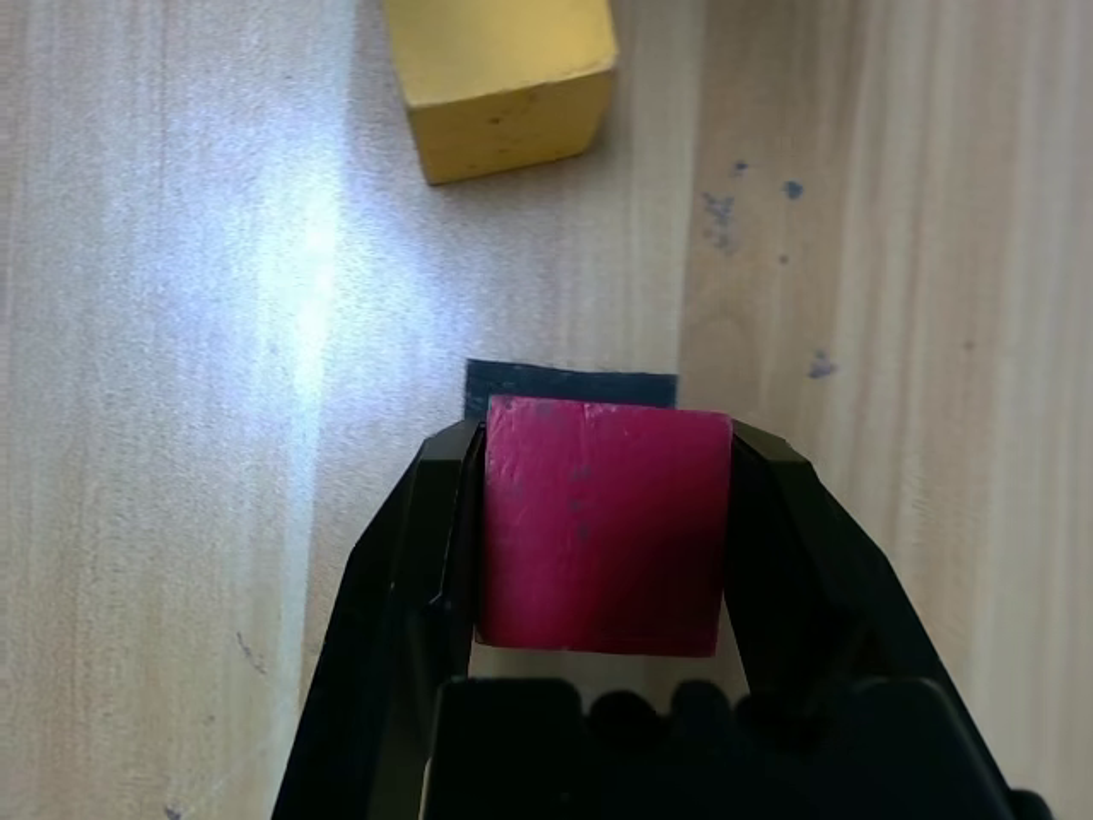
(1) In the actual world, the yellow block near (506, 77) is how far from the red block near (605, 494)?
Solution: 7.4 centimetres
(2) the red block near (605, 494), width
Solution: 4.0 centimetres
